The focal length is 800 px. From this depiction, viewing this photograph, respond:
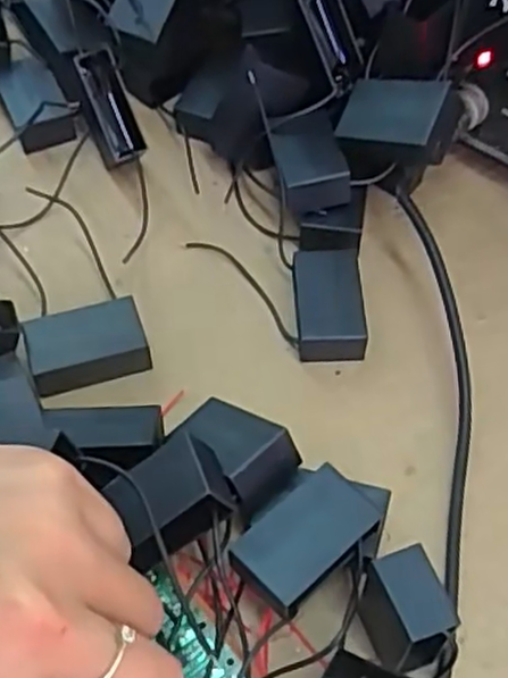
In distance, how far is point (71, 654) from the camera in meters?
0.18

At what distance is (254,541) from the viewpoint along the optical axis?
10.47 inches

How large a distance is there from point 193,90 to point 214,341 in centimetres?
14.1

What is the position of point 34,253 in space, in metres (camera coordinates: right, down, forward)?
(-0.103, -0.039, 0.387)

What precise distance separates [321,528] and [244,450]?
39 millimetres

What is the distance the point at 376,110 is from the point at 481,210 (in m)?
0.08

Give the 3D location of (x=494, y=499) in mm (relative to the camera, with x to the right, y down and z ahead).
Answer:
(96, 64, 312)

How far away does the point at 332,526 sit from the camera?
10.61 inches

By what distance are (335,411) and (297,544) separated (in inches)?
3.23

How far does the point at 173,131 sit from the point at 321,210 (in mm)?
106

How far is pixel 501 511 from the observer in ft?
1.01

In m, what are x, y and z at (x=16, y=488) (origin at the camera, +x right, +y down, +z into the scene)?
(-0.059, 0.038, 0.197)

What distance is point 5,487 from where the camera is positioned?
197mm

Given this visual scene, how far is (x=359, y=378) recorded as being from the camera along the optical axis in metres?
0.34

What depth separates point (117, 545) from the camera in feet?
0.71

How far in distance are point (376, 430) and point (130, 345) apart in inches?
4.23

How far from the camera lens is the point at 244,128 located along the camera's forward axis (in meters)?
0.39

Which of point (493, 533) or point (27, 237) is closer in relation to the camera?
point (493, 533)

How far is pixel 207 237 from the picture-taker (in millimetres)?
384

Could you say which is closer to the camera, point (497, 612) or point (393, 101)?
point (497, 612)
